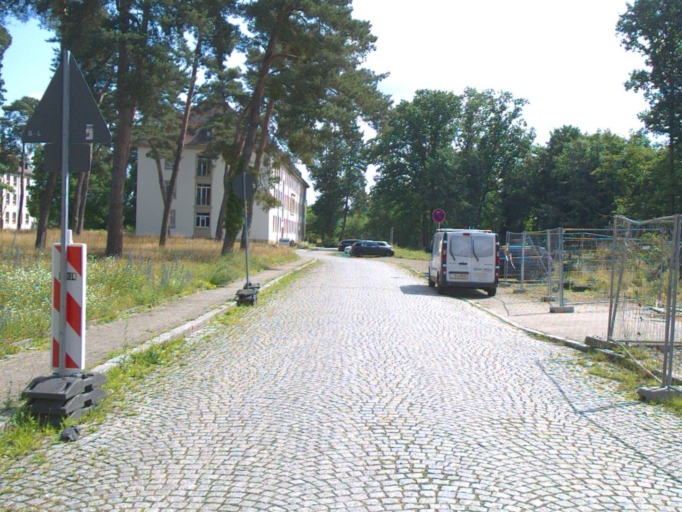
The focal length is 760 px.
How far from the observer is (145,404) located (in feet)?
23.3

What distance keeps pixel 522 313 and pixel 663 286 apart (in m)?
8.07

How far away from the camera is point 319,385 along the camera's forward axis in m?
8.03

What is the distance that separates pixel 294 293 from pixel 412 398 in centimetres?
1371

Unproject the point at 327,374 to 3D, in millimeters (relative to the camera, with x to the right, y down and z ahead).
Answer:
(-151, 1308, 8779)

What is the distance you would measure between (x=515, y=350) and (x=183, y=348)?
4.89 m

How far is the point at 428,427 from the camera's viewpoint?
6.30m

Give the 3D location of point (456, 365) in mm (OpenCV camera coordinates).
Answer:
(1466, 1327, 9575)

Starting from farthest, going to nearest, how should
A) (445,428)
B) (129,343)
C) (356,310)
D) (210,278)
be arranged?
(210,278) > (356,310) > (129,343) > (445,428)

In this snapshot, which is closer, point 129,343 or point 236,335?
point 129,343

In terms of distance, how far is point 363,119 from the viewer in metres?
37.6

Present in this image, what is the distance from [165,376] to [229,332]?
4.04m

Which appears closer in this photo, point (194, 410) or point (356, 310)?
point (194, 410)

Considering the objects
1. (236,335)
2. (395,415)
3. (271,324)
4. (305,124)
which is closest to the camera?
(395,415)

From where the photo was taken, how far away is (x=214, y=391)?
772 cm

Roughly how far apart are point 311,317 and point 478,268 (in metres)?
9.83

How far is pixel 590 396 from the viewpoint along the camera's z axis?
8031 millimetres

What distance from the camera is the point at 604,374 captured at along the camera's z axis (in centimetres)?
978

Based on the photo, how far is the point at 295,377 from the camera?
8444 millimetres

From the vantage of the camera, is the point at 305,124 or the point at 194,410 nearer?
the point at 194,410

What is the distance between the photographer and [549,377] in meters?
9.20

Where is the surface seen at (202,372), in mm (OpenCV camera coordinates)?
(-1602, 1285, 8857)

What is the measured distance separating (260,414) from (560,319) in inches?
430
